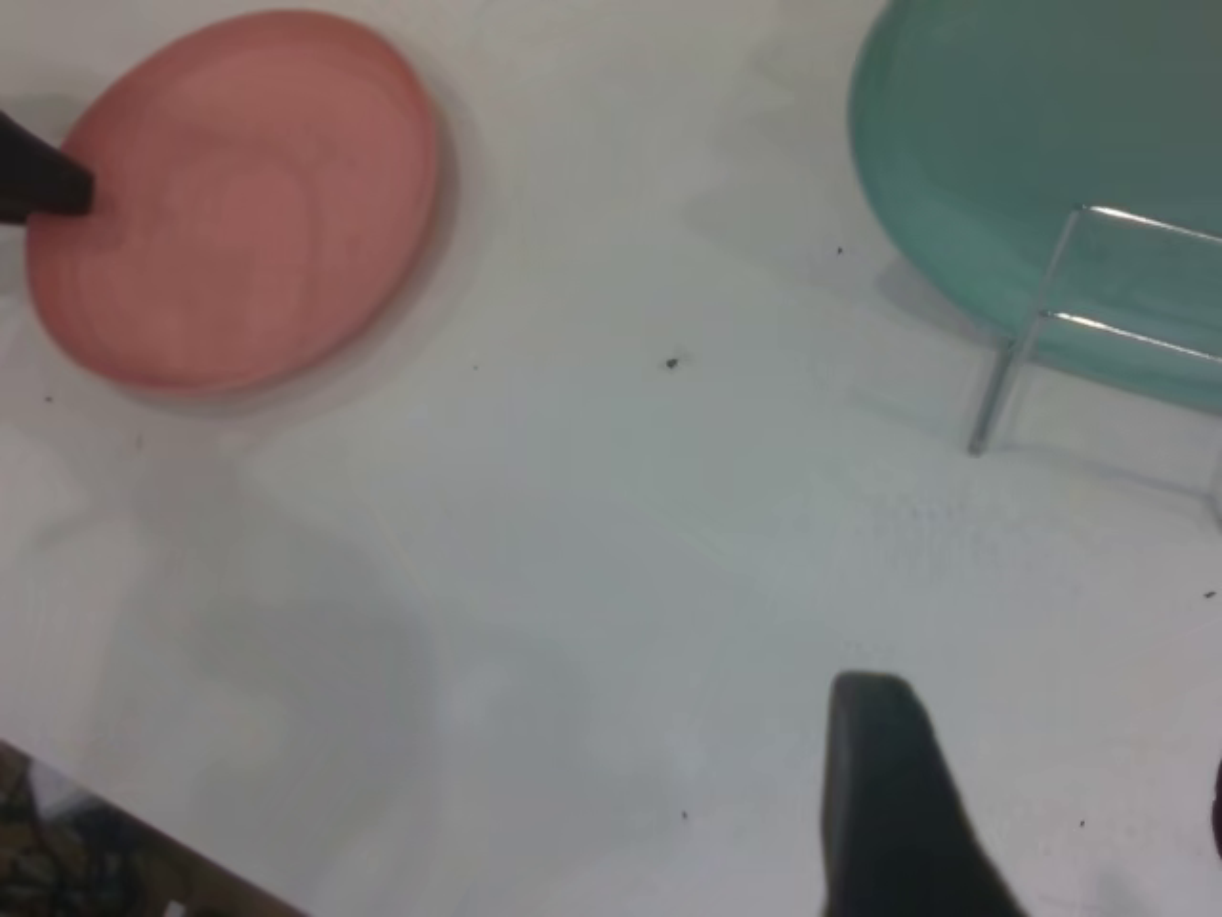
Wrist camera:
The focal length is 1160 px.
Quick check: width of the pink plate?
7.9 inches
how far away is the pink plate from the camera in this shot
21.5 inches
